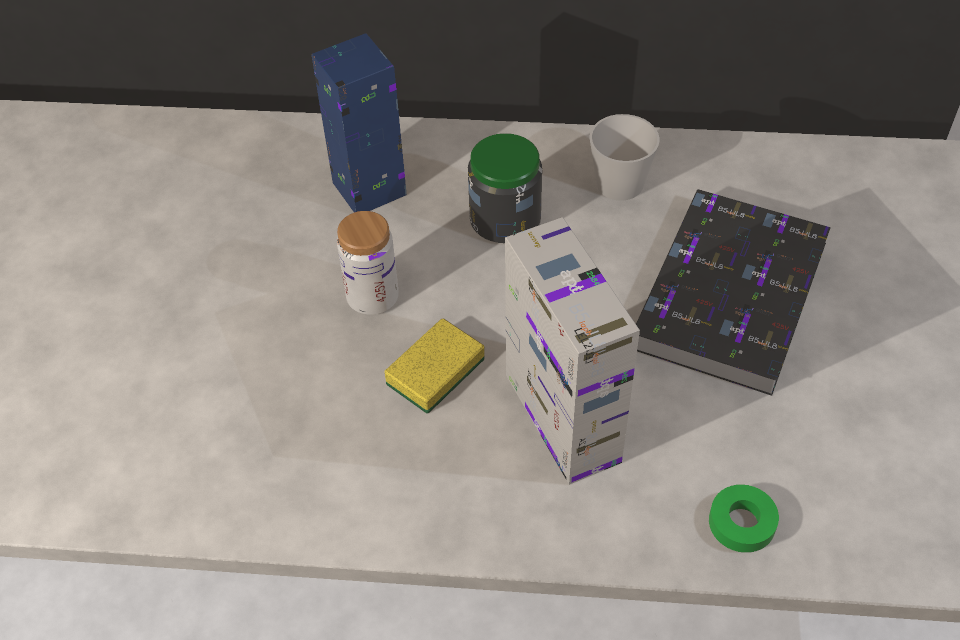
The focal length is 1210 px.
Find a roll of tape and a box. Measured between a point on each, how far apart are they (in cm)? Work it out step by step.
Roll of tape: at (751, 504), depth ≈ 125.7 cm
Box: at (568, 348), depth ≈ 112.8 cm
Gap in the image plane ≈ 25.8 cm
Depth gap = 125.7 − 112.8 = 12.9 cm
Total distance = √(gap in the image plane² + depth gap²) = √(25.8² + 12.9²) = 28.8 cm
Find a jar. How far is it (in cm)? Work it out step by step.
Position in the image: (367, 262)
Opposite edges: (341, 265), (394, 259)
Apparent size = √((394 − 341)² + (265 − 259)²) = 53 px
Real size ≈ 6.0 cm
Depth = focal length × real size / apparent size = 1210 × 6.0 / 53 = 137.0 cm
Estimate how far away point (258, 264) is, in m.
1.49
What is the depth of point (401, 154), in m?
1.50
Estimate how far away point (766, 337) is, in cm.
137.0
